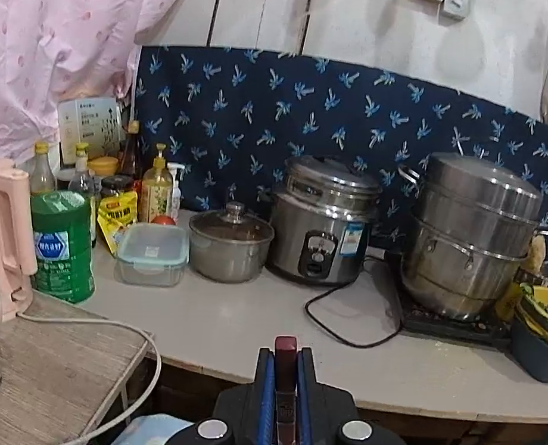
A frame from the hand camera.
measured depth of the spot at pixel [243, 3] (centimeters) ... 98
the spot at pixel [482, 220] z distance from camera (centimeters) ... 61
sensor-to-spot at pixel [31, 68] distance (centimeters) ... 59
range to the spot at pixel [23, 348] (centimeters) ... 42
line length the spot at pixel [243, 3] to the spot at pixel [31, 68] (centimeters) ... 66
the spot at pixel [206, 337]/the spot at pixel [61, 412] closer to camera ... spot at pixel [61, 412]
